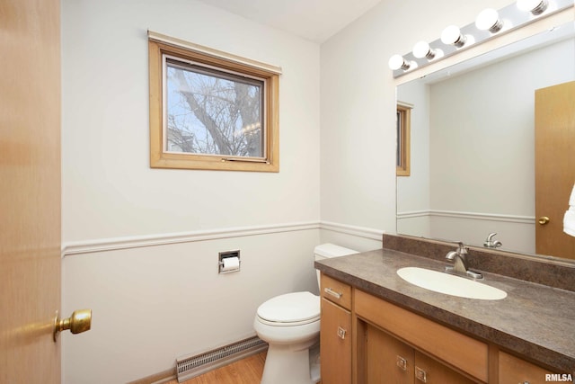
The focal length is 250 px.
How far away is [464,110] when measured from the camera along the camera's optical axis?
1348 mm

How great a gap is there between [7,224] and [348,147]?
1.95 metres

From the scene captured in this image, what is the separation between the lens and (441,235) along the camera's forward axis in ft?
4.71

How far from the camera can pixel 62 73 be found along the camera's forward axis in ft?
4.37

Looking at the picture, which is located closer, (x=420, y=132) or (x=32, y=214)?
(x=32, y=214)

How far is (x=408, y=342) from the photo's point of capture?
3.15 feet

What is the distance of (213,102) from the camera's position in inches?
74.9

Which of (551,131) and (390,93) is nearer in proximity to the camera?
(551,131)

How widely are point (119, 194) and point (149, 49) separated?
3.04 feet

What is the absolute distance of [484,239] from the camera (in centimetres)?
127

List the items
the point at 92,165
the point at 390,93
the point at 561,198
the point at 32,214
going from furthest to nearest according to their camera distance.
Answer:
the point at 390,93, the point at 92,165, the point at 561,198, the point at 32,214

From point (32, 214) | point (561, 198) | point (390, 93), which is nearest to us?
point (32, 214)

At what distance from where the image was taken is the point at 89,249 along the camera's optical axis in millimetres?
1426

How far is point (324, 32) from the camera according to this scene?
2.08 metres

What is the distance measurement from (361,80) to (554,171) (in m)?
1.25

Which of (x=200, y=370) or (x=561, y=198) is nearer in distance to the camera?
(x=561, y=198)

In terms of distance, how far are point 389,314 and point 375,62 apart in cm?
162

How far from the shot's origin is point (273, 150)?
2033mm

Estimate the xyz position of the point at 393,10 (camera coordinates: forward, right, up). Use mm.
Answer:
(1640, 694, 1193)

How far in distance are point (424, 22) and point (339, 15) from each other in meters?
0.65

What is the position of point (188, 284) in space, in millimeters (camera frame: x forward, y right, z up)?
(1711, -681, -635)

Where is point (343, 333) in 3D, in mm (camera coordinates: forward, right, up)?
(1241, 279, -702)

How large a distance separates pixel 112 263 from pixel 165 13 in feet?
5.24
